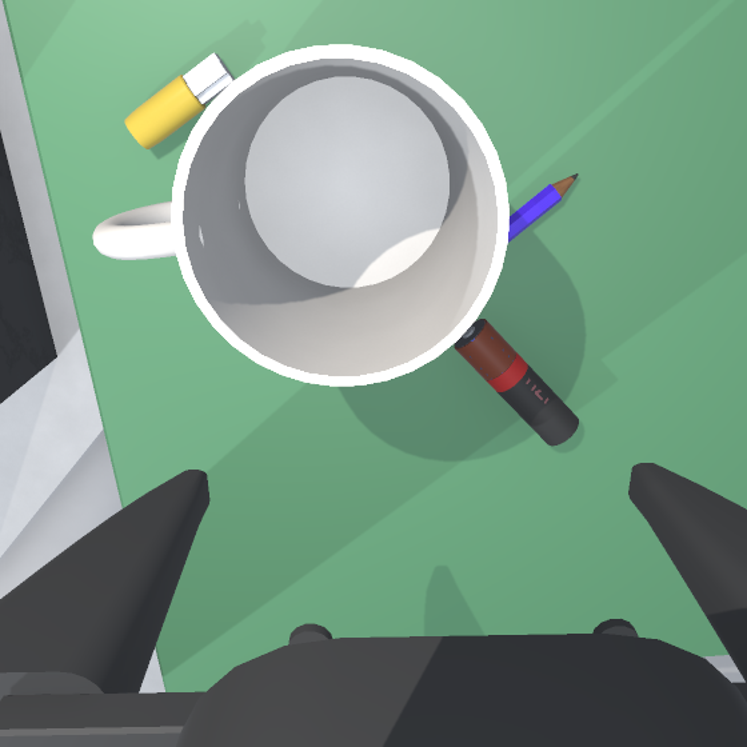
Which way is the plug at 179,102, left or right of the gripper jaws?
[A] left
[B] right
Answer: A
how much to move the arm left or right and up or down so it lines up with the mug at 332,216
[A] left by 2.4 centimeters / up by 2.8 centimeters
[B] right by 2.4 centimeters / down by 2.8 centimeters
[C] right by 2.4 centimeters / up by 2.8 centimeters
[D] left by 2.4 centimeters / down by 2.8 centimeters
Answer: A
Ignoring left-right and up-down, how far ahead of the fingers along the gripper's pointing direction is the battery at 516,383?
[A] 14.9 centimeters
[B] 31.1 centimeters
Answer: A
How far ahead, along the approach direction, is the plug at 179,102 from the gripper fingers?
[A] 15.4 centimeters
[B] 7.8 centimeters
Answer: A
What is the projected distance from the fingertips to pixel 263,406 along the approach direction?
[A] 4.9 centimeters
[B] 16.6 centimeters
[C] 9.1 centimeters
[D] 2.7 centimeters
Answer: B
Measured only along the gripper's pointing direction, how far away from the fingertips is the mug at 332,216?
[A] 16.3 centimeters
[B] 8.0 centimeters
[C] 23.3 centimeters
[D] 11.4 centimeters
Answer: A
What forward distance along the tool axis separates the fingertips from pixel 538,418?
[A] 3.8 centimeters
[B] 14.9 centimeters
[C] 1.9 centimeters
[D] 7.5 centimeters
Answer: B
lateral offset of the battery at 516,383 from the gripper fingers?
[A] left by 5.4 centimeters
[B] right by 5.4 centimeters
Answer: B
